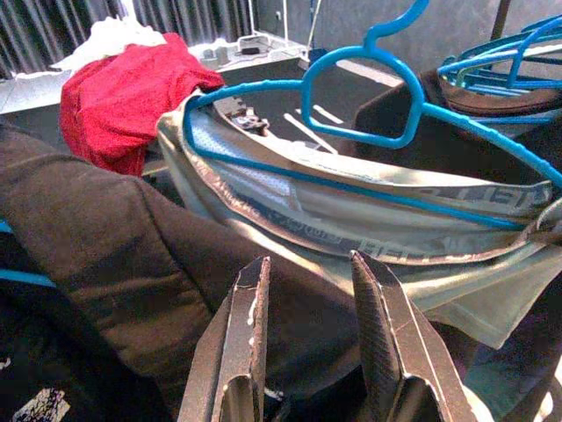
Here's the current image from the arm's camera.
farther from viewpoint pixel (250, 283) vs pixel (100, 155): pixel (100, 155)
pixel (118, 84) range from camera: 104 cm
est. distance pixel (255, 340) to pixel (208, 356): 1 cm
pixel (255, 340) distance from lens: 7 cm
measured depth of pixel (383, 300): 8 cm
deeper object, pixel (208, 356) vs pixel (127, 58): pixel (127, 58)
